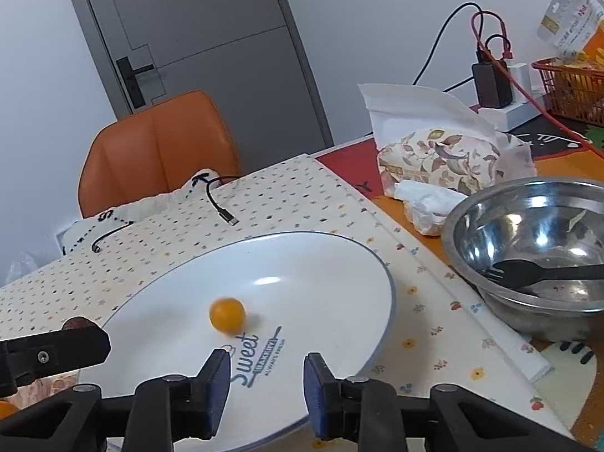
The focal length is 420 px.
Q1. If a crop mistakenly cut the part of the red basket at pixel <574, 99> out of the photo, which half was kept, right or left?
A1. Left.

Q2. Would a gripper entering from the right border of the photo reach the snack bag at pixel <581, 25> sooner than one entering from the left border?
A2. Yes.

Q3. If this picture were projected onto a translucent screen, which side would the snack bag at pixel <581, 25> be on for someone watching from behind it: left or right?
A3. Left.

